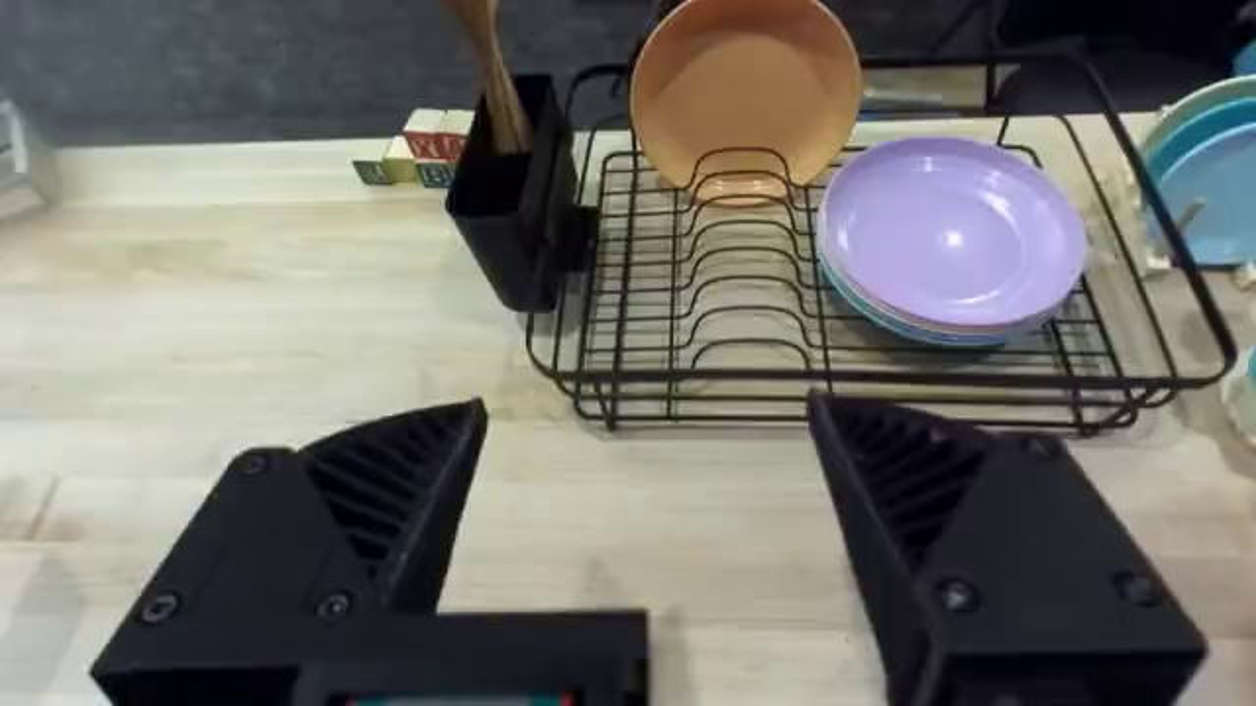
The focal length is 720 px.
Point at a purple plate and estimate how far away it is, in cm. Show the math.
Pixel: (956, 236)
Endpoints: (815, 241), (1086, 241)
Size in pixels = 1086 − 815 = 271 px
Actual size ≈ 17.8 cm
Distance from the camera = focal length × actual size / size in pixels = 720 × 17.8 / 271 = 47.3 cm
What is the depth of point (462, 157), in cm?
48.3
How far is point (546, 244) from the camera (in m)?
0.485
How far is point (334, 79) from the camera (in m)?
2.308
